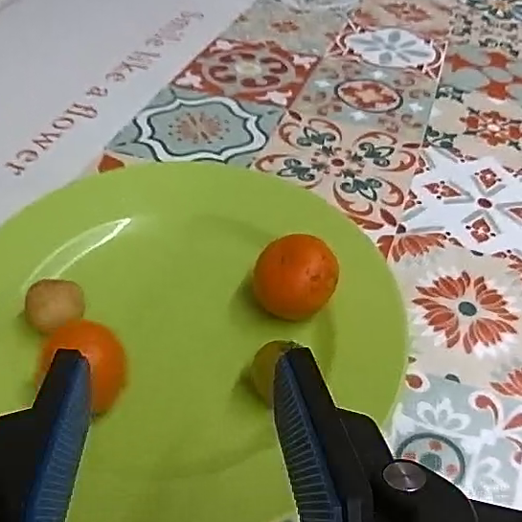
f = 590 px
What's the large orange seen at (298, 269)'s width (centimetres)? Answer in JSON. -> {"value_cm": 3.7}
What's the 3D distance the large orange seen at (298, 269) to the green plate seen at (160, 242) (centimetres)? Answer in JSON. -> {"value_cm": 8.8}
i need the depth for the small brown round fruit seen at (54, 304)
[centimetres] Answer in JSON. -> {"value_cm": 26.6}
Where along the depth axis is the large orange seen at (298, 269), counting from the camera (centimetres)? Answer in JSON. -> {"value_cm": 26.0}
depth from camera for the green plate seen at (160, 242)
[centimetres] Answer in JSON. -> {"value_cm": 32.0}
